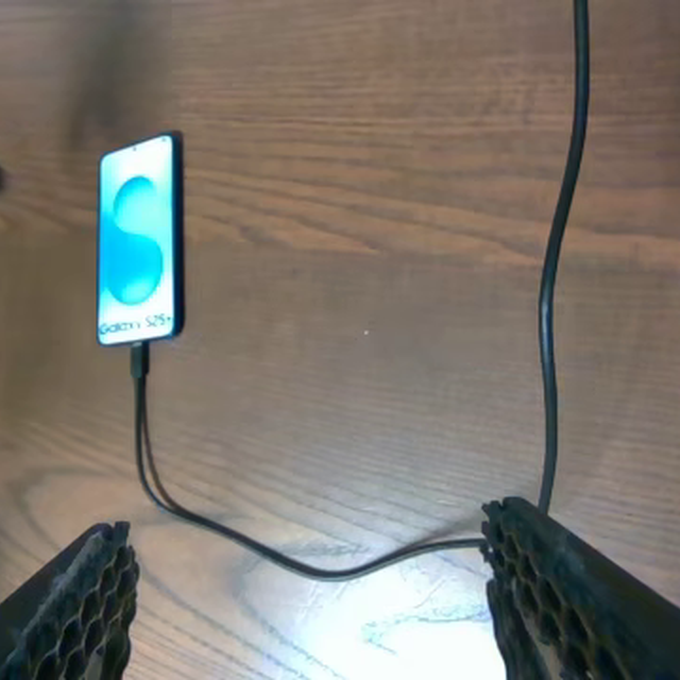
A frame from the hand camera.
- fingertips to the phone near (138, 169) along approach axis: 41 centimetres.
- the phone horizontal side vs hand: Left.
